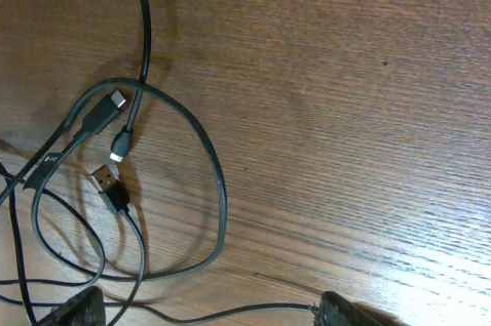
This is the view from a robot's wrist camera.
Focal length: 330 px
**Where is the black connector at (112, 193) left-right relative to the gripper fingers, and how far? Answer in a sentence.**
Centering the tool tip on the black connector at (112, 193) calls for a sideways translation of 6.6 cm left.

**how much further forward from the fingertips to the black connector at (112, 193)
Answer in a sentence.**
Looking down the gripper's axis, the fingertips are behind the black connector at (112, 193) by 12.0 cm.

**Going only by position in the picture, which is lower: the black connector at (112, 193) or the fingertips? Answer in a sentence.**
The fingertips are lower in the picture.

